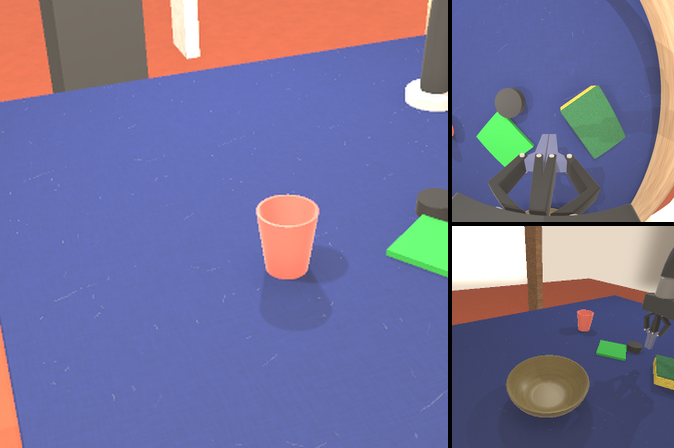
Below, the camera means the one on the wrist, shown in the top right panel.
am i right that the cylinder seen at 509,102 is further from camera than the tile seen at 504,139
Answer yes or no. No.
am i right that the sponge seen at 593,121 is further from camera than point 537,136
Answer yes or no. No.
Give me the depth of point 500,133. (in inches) Somewhere near 7.6 inches.
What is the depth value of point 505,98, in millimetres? It's about 167 millimetres away.
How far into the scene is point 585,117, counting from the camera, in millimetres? 166 millimetres, roughly.
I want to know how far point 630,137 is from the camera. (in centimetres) Approximately 21.8 centimetres.
